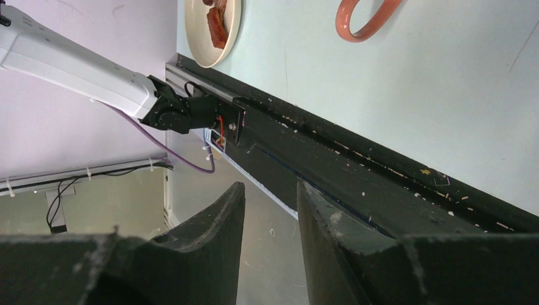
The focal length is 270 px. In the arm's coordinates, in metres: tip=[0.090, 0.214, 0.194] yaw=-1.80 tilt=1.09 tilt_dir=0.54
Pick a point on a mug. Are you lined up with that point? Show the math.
Mug: pixel (361, 35)
Going straight down, the gripper lands at: (425, 148)
Offset right in the picture ~ -0.036 m
Offset up in the picture ~ 0.100 m
Picture right, in the arm's axes = (cos(yaw), sin(yaw)) = (cos(-1.80), sin(-1.80)) = (-0.227, -0.974)
Picture up, in the arm's axes = (-sin(yaw), cos(yaw)) = (0.974, -0.227)
Move = offset right * picture right + offset up * picture up = -0.036 * (-0.227, -0.974) + 0.100 * (0.974, -0.227) = (0.106, 0.012) m
New position = tip + move = (0.090, 0.214) + (0.106, 0.012) = (0.196, 0.226) m
Distance to move = sqrt(0.106**2 + 0.012**2) = 0.107 m
Lined up (within 0.02 m)? 0.107 >= 0.02, so no
